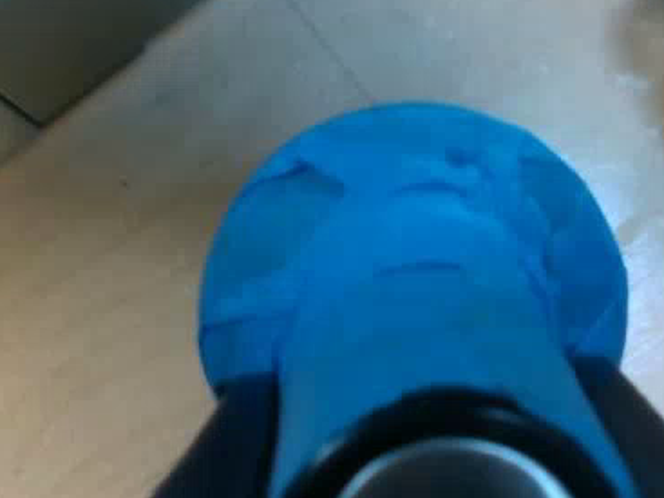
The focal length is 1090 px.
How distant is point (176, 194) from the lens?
21.2 cm

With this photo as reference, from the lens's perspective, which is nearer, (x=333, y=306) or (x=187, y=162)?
(x=333, y=306)

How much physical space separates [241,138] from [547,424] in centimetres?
14.4

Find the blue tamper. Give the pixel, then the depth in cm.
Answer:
(409, 256), 10.3 cm

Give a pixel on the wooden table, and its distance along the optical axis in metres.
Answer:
(11, 383), 0.212 metres

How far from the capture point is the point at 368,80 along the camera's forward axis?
212mm

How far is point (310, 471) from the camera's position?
7.3cm

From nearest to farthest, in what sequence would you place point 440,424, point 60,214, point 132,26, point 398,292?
point 440,424 → point 398,292 → point 132,26 → point 60,214

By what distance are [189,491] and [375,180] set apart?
0.04 metres

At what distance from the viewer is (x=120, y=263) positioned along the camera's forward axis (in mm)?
212

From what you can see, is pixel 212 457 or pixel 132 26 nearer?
pixel 212 457

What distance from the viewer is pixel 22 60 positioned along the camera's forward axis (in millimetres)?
175

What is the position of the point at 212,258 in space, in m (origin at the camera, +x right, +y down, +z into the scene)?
(-0.013, 0.001, 0.123)

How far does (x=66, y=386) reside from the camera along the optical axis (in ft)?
0.69

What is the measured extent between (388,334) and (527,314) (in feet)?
0.06

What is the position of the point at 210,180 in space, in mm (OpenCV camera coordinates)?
(-23, -13, 212)

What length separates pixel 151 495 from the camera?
0.09m

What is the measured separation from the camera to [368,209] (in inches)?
4.47
